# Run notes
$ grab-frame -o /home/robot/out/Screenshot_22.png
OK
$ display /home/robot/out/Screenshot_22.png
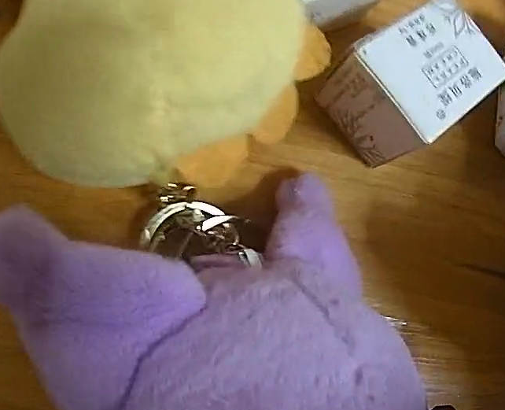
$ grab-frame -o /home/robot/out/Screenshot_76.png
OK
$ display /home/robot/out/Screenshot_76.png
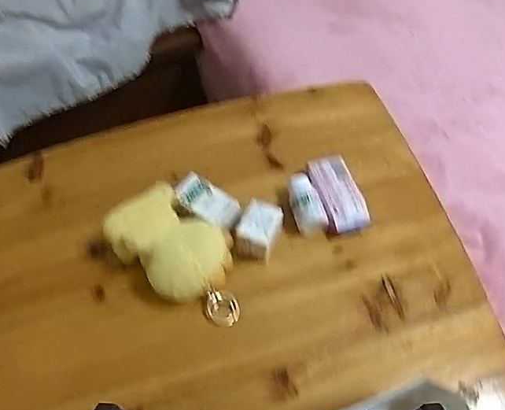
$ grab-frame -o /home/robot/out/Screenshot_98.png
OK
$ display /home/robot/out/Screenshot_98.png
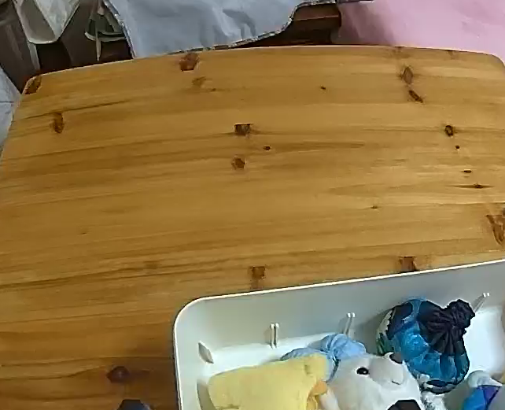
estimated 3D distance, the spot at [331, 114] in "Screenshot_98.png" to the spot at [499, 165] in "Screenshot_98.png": 20 centimetres
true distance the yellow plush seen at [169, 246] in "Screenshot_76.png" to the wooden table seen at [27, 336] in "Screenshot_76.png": 17 centimetres
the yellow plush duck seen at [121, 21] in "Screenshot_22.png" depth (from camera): 10 centimetres
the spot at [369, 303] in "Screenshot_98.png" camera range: 34 centimetres
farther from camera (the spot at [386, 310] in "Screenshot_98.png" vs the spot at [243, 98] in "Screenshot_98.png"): The spot at [243, 98] in "Screenshot_98.png"
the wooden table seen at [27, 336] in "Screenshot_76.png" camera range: 43 centimetres
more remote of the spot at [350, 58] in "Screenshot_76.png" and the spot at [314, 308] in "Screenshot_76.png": The spot at [350, 58] in "Screenshot_76.png"
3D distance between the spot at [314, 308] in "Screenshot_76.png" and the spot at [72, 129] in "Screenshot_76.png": 72 centimetres
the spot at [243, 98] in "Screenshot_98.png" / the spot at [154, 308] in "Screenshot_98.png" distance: 27 centimetres
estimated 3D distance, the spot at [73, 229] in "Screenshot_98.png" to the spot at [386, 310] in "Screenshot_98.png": 30 centimetres
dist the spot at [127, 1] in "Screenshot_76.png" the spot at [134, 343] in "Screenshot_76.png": 66 centimetres
